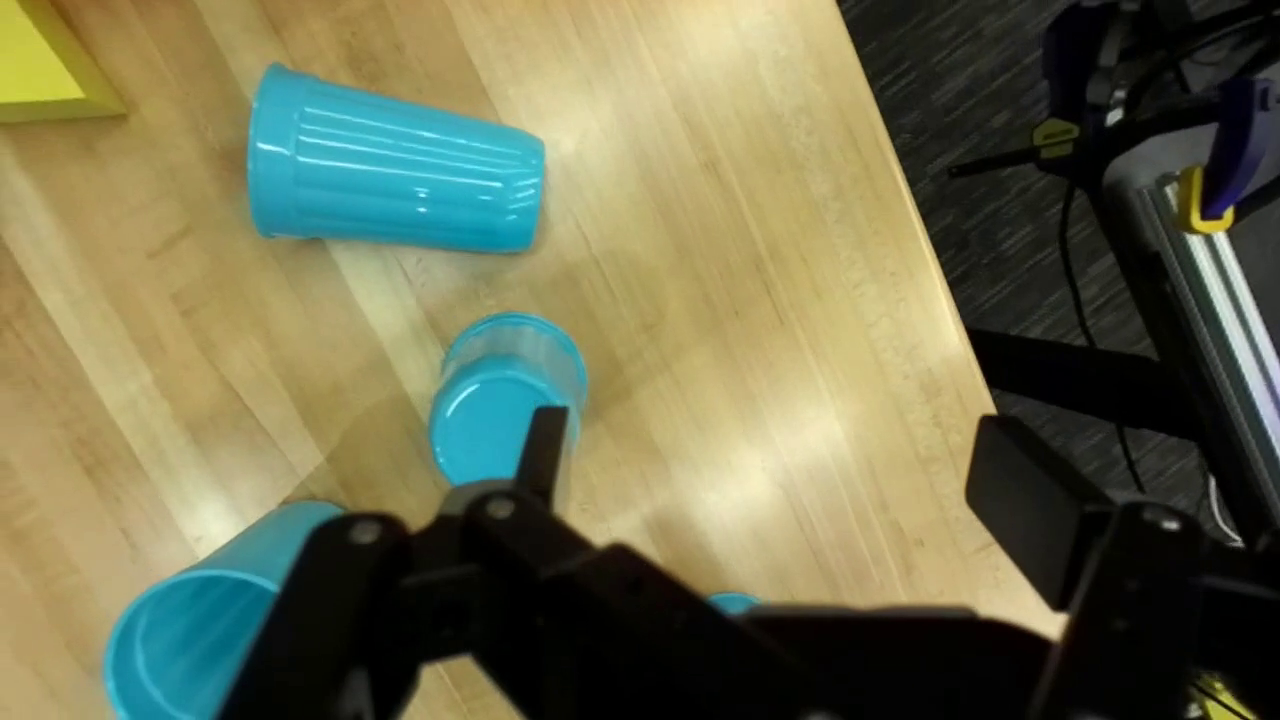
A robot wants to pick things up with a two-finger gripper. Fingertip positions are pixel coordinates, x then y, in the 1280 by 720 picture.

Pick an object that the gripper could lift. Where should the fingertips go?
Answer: [[402, 270], [423, 82]]

